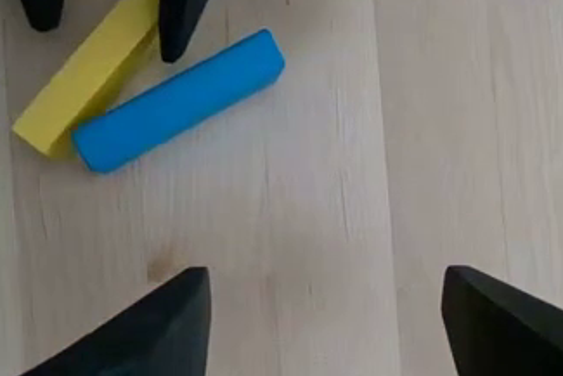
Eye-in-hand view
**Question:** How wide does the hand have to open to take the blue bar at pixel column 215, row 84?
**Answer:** Just about 17 millimetres.

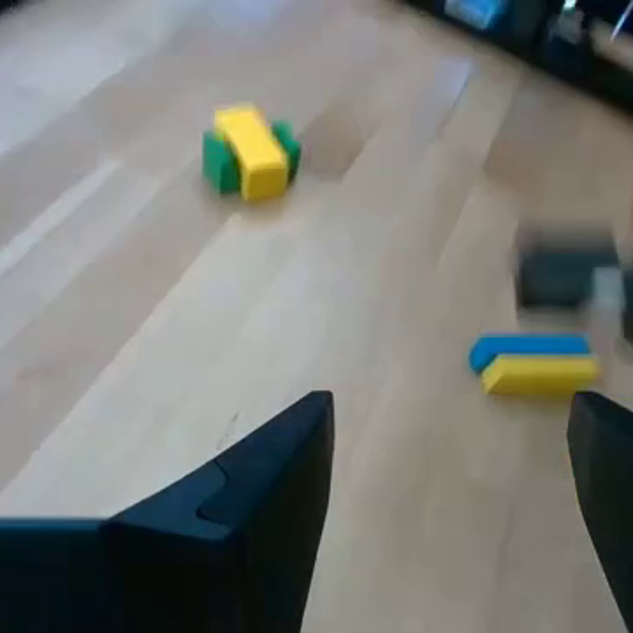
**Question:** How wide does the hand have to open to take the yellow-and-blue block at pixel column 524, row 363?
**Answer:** Just about 39 millimetres.

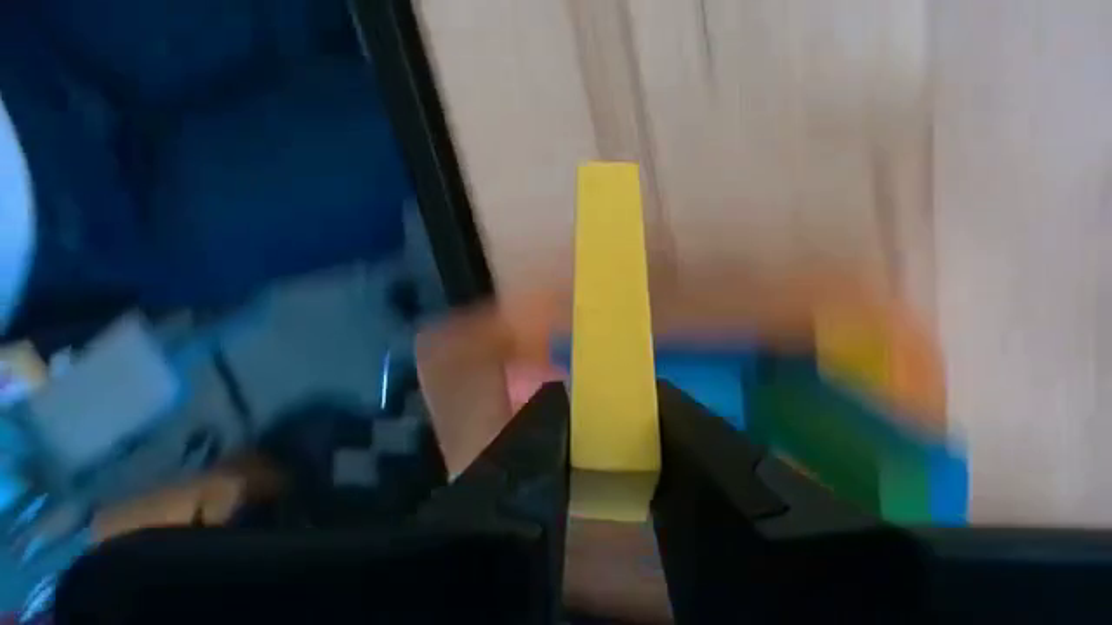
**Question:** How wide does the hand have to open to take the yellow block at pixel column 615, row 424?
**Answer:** Just about 13 millimetres.

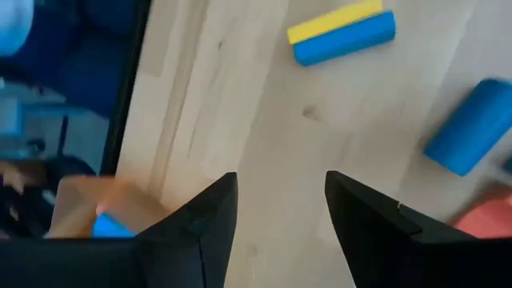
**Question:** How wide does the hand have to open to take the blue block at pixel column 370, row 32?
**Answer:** Just about 20 millimetres.

